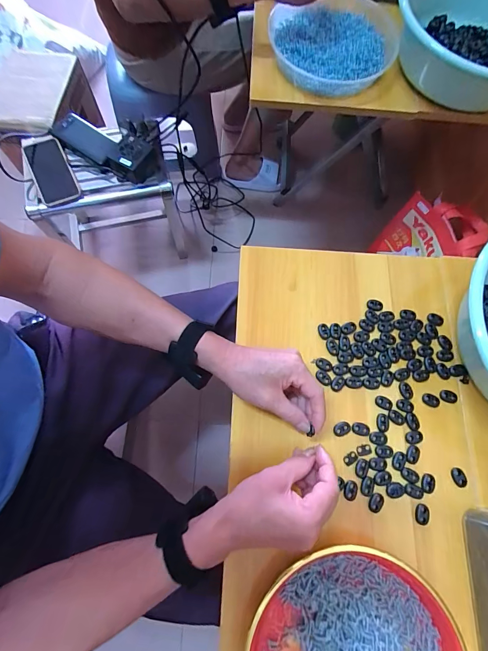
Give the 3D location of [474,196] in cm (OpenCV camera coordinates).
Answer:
(60.2, -33.7, 83.8)

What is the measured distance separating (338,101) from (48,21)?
840 millimetres

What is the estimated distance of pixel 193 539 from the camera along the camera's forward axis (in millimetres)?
302

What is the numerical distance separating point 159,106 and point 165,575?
0.86 meters

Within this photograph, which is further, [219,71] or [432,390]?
[219,71]

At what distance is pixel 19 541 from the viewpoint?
368 millimetres

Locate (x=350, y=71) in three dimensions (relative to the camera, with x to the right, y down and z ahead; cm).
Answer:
(17.2, -40.9, 51.7)

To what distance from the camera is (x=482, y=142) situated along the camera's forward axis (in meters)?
0.74

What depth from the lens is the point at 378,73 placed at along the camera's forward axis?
50.4cm

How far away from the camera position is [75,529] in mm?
397

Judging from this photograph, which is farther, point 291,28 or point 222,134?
point 222,134

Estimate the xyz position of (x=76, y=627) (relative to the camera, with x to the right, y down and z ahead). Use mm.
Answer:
(-140, 251, 267)

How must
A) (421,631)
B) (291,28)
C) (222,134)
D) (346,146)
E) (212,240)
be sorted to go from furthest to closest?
(222,134) > (212,240) > (346,146) > (291,28) > (421,631)

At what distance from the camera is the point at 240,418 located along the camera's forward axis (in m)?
0.40

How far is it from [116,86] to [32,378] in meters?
0.70

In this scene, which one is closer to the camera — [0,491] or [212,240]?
[0,491]

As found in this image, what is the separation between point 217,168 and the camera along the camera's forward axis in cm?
97.0

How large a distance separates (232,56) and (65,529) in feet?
2.82

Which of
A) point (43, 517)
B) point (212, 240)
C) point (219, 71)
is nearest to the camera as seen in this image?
point (43, 517)

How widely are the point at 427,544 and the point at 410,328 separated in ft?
0.83

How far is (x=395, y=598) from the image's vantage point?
343mm

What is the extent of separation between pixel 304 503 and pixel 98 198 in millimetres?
658

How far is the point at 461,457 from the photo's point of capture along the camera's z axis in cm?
39.2
